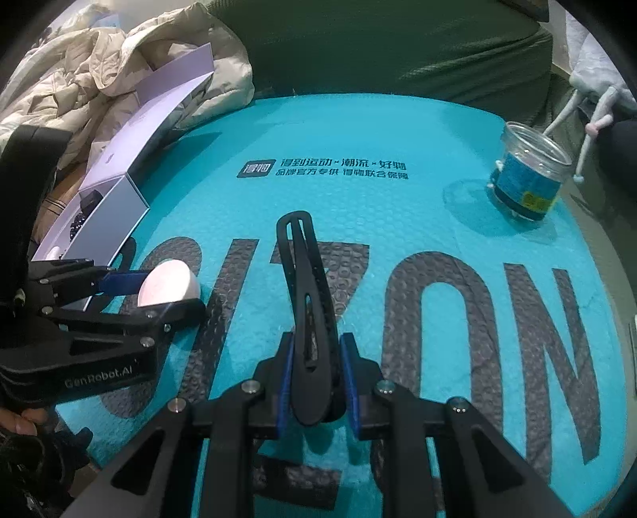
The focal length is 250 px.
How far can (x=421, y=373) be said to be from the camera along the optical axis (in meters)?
0.125

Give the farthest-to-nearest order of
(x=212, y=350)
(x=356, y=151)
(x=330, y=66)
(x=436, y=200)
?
(x=330, y=66) > (x=356, y=151) > (x=436, y=200) > (x=212, y=350)

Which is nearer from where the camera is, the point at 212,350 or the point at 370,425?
the point at 370,425

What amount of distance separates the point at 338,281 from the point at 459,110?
432 mm

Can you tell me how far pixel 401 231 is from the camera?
18.3 cm

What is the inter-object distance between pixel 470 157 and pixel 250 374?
1.074 feet

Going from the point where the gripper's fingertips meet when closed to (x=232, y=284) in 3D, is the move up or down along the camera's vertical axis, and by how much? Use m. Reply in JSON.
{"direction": "up", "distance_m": 0.030}

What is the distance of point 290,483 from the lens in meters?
0.096

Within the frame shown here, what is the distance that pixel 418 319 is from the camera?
143 mm

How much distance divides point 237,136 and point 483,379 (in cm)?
41.7

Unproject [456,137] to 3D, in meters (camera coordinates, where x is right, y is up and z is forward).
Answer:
(0.198, 0.195, 0.265)

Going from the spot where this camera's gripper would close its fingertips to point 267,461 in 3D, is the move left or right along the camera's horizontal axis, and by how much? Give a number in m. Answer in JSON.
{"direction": "left", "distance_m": 0.028}

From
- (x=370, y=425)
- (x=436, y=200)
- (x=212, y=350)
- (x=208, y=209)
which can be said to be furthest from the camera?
(x=208, y=209)

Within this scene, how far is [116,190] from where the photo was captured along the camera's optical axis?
0.638ft

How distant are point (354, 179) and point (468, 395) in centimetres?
20.7

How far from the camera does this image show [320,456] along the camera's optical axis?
10.5cm

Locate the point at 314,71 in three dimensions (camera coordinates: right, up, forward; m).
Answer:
(-0.003, 0.429, 0.385)

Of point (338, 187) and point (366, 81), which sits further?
point (366, 81)

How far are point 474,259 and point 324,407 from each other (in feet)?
0.504

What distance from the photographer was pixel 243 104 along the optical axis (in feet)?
1.368

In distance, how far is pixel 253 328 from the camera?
153 mm

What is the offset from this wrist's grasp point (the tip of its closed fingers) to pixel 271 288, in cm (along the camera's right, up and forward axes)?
(-3.2, 2.8, 3.8)

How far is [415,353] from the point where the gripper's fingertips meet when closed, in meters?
0.058

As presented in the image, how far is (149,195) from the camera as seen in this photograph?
0.273 meters

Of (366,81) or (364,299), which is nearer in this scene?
(364,299)

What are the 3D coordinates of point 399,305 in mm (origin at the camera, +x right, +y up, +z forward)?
(54, -19, 150)

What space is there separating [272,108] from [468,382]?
503 millimetres
